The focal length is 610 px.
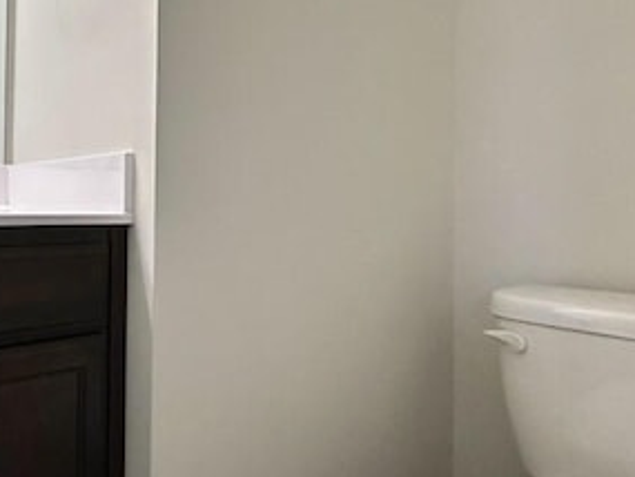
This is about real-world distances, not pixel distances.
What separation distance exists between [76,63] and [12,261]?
0.45 m

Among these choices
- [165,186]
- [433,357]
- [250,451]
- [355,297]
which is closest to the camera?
[165,186]

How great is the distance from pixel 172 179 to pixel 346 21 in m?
0.55

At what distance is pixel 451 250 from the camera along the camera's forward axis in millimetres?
1600

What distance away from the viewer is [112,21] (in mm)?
1008

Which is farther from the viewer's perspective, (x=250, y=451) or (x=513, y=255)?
(x=513, y=255)

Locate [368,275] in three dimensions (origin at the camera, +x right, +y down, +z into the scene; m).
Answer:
(0.09, 0.07, 1.36)

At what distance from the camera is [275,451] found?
117 cm

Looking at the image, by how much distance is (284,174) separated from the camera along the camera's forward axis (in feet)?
3.77

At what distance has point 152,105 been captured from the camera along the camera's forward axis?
0.93 m

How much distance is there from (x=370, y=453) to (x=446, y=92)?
0.85 m

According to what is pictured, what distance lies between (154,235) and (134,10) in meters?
0.38

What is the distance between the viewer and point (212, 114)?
3.31 ft

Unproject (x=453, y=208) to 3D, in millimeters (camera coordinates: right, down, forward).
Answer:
(310, -78, 1598)

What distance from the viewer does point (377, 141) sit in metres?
1.36

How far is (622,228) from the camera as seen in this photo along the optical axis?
1374mm

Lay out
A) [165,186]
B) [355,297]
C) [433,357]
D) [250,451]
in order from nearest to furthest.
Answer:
1. [165,186]
2. [250,451]
3. [355,297]
4. [433,357]

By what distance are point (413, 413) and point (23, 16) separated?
4.13 ft

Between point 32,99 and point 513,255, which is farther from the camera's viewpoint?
point 513,255

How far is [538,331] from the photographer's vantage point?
3.96 feet

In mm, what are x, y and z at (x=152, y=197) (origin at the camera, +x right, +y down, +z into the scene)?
(-262, -65, 938)

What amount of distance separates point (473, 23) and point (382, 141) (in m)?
0.42

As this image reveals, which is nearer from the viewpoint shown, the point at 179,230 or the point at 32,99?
the point at 179,230
